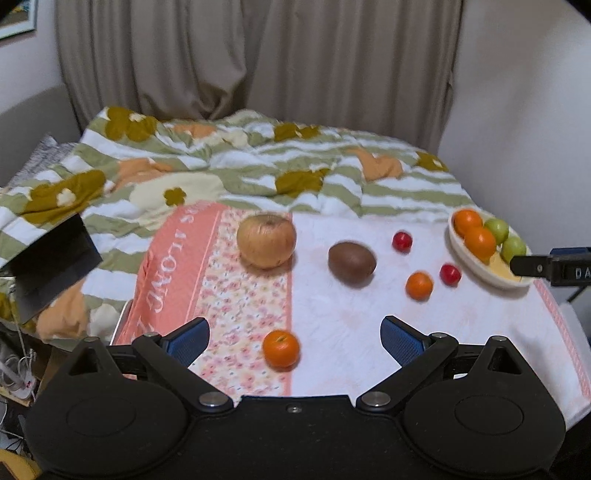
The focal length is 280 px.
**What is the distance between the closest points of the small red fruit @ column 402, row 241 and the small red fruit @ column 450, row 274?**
around 0.057 m

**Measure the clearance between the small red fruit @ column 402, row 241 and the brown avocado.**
around 0.075 m

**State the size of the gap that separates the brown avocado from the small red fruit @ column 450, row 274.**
around 0.111 m

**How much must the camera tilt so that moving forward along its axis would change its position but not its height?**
around 42 degrees

